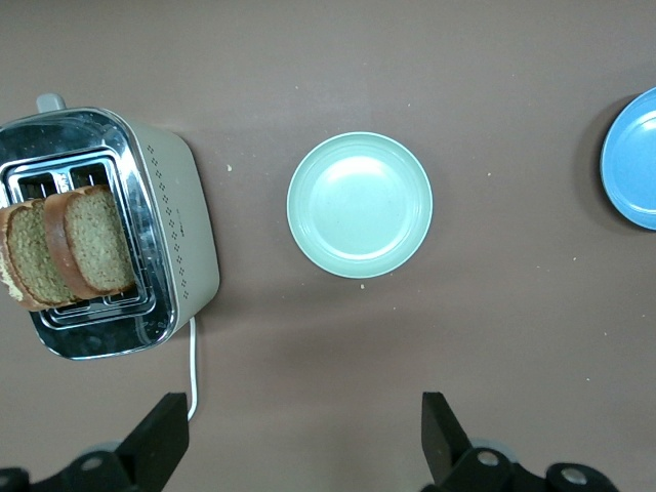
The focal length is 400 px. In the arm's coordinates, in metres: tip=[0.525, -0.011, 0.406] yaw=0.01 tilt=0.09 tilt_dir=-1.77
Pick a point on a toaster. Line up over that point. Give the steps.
Toaster: at (59, 149)
Spot straight below the gripper: (329, 243)
Gap right in the picture: about -0.249 m
Gap up in the picture: about 0.125 m
Picture right, in the arm's axes = (cos(yaw), sin(yaw)) = (cos(0.01), sin(0.01)) = (1.000, 0.010)
Picture up, in the arm's axes = (-sin(yaw), cos(yaw)) = (-0.010, 1.000)
Move = gap right * picture right + gap up * picture up = -0.249 * (1.000, 0.010) + 0.125 * (-0.010, 1.000) = (-0.250, 0.123) m
Target = tip + move = (0.525, -0.011) + (-0.250, 0.123) = (0.275, 0.112) m
Distance to move = sqrt((-0.250)^2 + 0.123^2) = 0.279 m
Lined up before moving (within 0.02 m)? 0.279 >= 0.02, so no
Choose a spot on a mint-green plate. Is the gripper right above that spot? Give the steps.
Mint-green plate: at (359, 197)
Spot straight below the gripper: (329, 243)
Gap right in the picture: about 0.043 m
Gap up in the picture: about 0.065 m
Picture right, in the arm's axes = (cos(yaw), sin(yaw)) = (cos(0.01), sin(0.01)) = (1.000, 0.010)
Picture up, in the arm's axes = (-sin(yaw), cos(yaw)) = (-0.010, 1.000)
Move = gap right * picture right + gap up * picture up = 0.043 * (1.000, 0.010) + 0.065 * (-0.010, 1.000) = (0.042, 0.065) m
Target = tip + move = (0.525, -0.011) + (0.042, 0.065) = (0.567, 0.054) m
Distance to move = sqrt(0.042^2 + 0.065^2) = 0.077 m
Lined up (within 0.02 m)? 0.077 >= 0.02, so no
